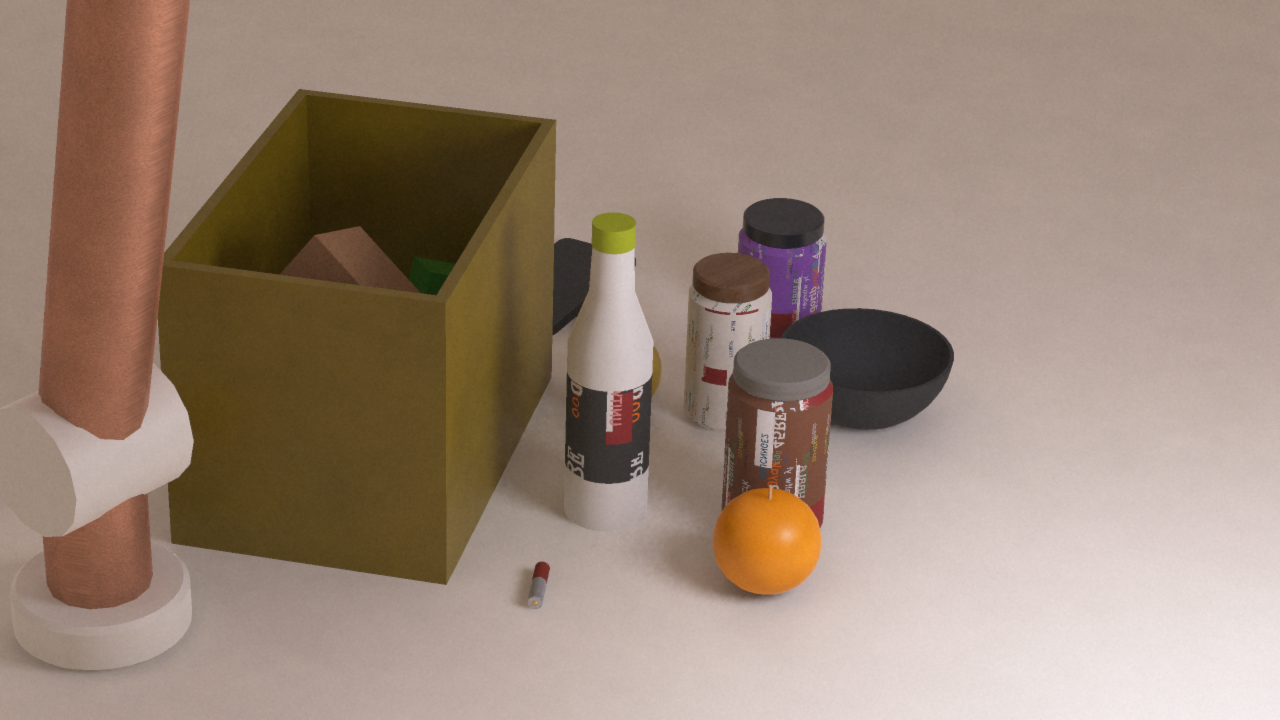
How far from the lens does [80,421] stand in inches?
68.35

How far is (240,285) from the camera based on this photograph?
6.009 ft

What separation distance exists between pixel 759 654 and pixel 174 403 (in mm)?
420

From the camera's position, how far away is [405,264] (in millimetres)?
2138

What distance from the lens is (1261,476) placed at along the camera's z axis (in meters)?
2.071

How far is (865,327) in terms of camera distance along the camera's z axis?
85.50 inches

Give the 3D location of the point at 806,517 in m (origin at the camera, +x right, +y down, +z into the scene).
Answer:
(0.113, 0.107, 1.889)

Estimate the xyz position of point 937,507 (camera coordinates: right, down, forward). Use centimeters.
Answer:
(21.6, 10.7, 201.9)

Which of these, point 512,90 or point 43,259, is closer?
point 43,259

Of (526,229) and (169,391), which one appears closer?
(169,391)

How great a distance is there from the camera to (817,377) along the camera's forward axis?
1910mm

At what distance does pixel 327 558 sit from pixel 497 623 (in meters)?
0.136

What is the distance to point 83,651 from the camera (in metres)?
1.798

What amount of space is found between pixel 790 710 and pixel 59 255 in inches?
21.55

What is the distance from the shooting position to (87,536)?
1.784 metres

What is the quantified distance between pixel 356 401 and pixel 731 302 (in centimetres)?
32.7

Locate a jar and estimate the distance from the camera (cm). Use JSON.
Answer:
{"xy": [778, 421], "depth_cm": 191.0}

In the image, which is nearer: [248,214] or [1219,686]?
[1219,686]
